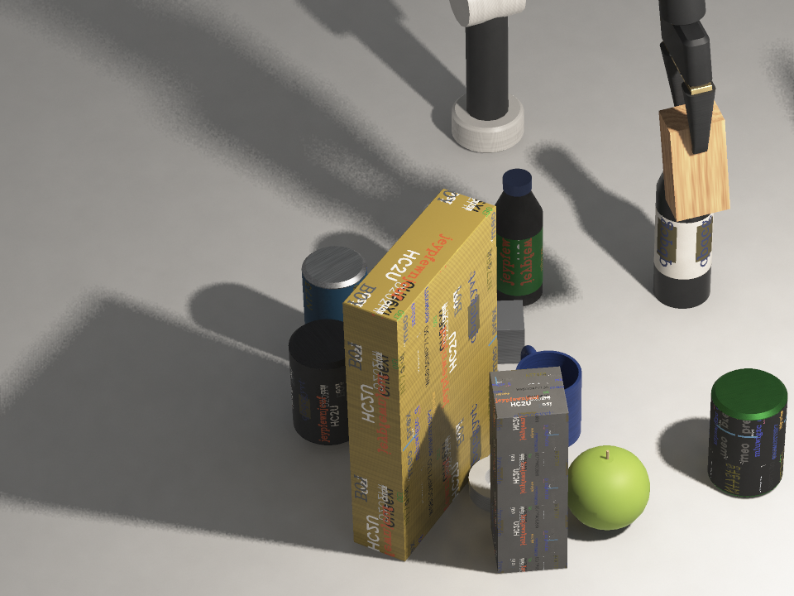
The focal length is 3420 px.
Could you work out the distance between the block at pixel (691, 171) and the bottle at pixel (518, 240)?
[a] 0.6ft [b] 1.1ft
b
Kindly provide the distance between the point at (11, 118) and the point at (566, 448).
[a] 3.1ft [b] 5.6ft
a
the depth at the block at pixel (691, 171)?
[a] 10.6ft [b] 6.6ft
a
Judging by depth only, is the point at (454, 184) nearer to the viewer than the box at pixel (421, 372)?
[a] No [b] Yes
a
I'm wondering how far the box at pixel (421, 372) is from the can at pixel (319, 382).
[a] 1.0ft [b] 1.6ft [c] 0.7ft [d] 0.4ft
c
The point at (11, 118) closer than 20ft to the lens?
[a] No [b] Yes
b
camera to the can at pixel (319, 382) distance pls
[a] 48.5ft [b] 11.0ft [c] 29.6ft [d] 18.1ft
b
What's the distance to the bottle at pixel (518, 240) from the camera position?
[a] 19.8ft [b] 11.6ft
b
